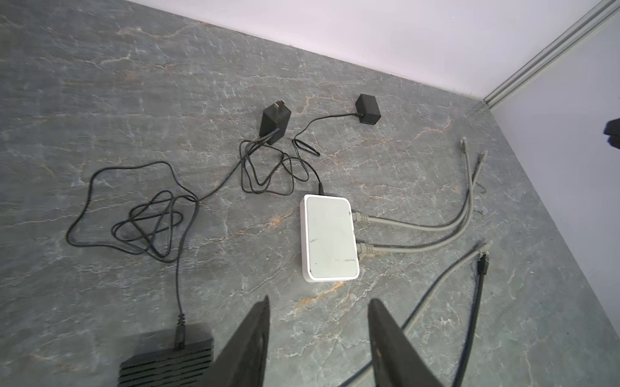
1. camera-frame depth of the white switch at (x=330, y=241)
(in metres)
0.283
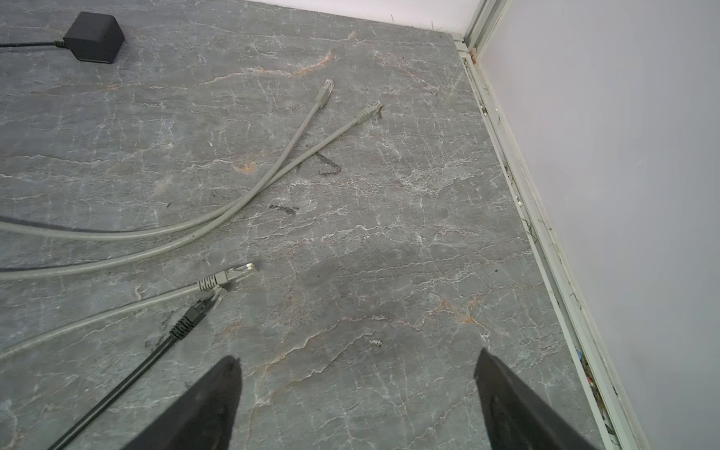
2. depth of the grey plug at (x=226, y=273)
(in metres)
0.224
